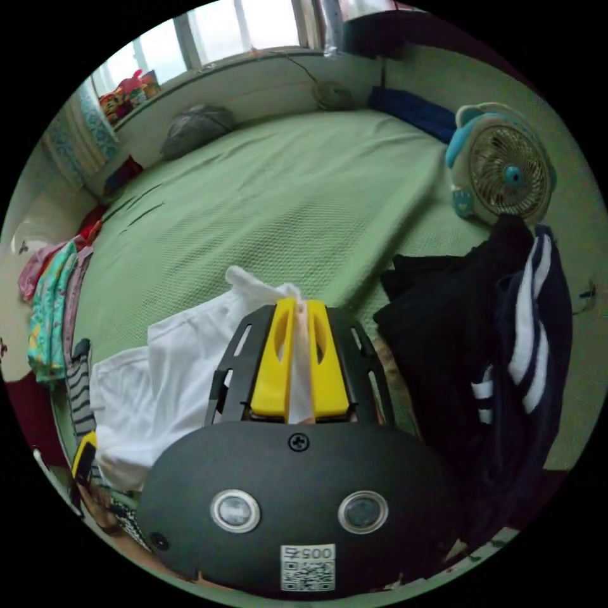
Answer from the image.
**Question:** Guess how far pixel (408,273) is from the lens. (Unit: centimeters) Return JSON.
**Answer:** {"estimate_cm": 19.2}

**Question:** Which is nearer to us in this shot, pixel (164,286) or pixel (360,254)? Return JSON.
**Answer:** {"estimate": "pixel (360,254)"}

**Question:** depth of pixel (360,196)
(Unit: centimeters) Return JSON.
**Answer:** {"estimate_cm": 27.6}

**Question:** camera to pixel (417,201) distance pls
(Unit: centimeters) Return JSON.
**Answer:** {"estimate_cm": 23.7}

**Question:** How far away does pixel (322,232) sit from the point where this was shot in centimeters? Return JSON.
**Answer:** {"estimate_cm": 25.5}

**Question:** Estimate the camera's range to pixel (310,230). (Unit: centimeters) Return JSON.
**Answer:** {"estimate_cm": 25.9}

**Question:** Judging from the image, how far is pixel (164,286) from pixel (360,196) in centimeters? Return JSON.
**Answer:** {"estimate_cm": 38.9}

